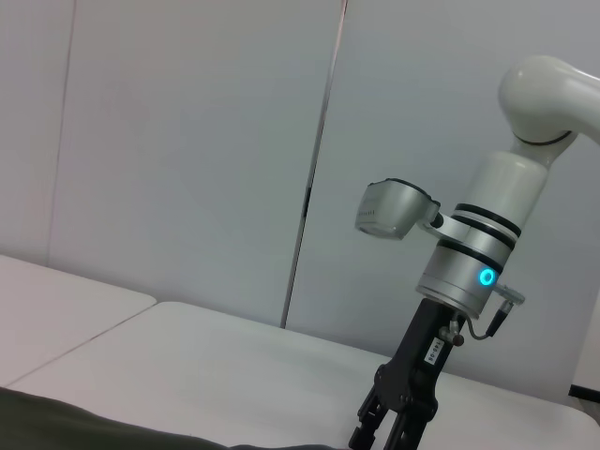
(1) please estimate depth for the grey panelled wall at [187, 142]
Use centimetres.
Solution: 78.9 centimetres
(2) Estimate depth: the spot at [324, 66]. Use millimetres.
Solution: 730 millimetres
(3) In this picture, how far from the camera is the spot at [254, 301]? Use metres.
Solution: 0.800 metres
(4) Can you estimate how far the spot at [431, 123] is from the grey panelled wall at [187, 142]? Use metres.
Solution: 0.327 metres
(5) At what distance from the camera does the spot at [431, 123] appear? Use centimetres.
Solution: 71.1 centimetres
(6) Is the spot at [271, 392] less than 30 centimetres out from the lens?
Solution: no
